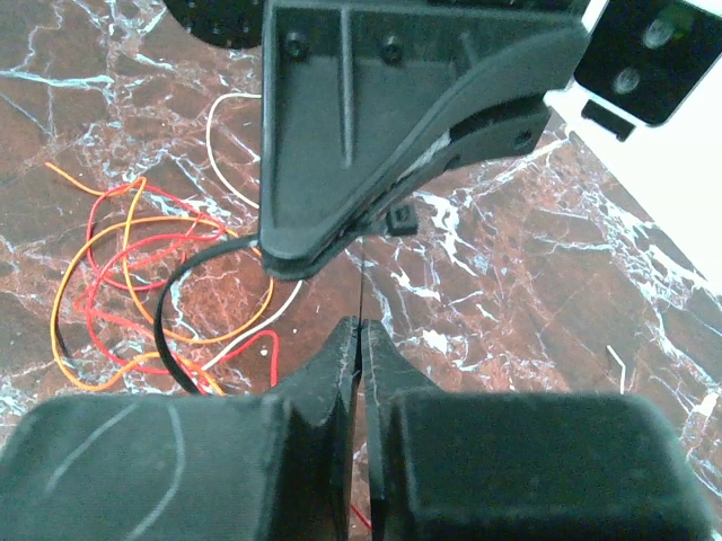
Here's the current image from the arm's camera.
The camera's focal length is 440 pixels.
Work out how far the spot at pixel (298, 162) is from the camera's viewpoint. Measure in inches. about 4.7 inches
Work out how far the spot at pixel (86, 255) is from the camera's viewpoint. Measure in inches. about 10.3 inches
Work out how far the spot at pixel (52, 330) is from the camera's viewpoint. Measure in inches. about 9.2 inches
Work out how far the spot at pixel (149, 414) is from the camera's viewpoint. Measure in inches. about 1.3 inches
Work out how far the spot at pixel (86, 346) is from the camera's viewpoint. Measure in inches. about 9.2 inches
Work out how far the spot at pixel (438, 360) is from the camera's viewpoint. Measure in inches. about 12.2 inches
